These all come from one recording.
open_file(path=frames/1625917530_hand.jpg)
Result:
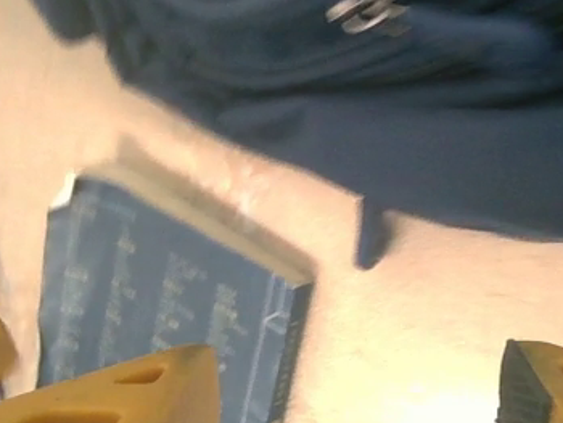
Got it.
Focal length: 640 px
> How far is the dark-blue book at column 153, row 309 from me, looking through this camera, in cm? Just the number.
26.0
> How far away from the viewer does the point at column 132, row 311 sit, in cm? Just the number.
27.1
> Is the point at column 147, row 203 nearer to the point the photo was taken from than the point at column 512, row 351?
no
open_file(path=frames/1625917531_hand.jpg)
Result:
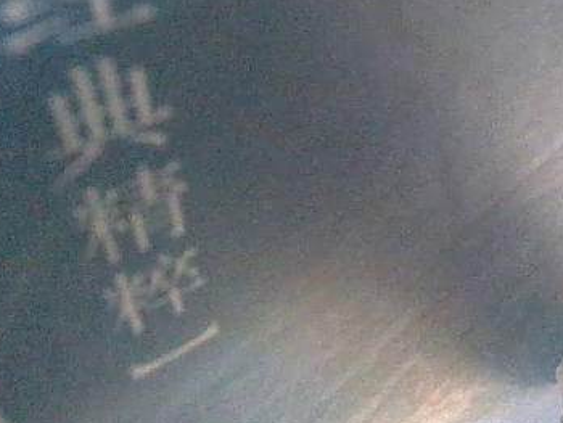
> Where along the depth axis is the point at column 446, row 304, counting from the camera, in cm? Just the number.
7.0
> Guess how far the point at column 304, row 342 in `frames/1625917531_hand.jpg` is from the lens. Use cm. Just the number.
6.5
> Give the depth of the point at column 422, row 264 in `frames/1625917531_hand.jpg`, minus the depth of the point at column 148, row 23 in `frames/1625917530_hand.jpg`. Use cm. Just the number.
-10.5
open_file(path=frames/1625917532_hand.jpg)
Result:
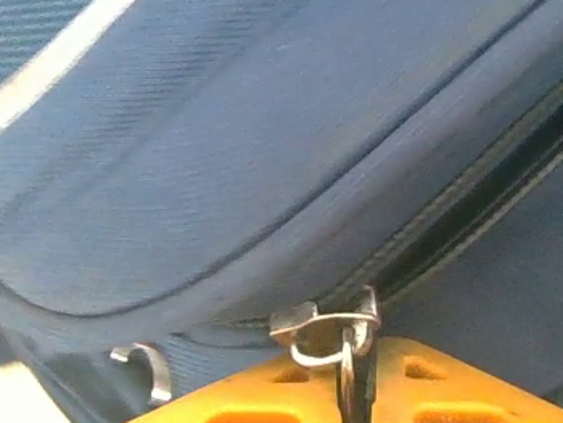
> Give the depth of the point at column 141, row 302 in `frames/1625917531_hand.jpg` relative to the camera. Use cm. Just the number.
5.1
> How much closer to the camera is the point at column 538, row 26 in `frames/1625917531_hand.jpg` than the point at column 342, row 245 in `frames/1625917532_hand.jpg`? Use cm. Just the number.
4.5
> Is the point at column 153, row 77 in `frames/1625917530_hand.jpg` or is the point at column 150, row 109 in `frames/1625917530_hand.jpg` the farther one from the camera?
point at column 150, row 109 in `frames/1625917530_hand.jpg`
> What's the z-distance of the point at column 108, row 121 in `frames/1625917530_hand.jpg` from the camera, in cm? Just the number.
30.3
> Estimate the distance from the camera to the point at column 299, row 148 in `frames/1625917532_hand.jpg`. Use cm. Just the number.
9.0
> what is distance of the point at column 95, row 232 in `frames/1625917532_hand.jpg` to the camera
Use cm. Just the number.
10.2
